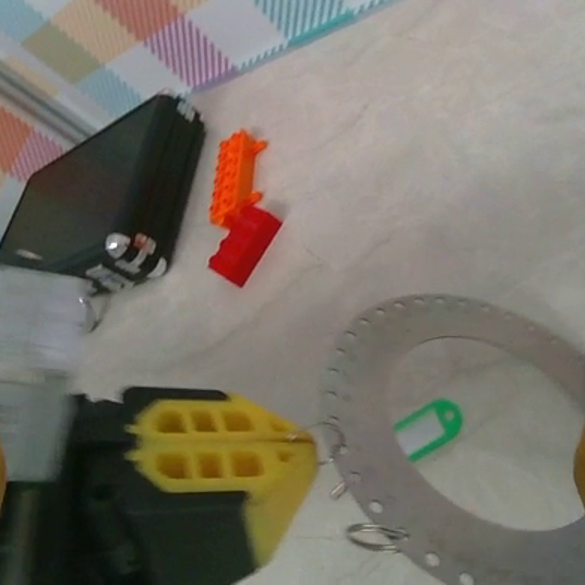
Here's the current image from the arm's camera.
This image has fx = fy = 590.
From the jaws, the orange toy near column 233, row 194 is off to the left as seen in the photo.
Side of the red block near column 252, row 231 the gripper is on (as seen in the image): right
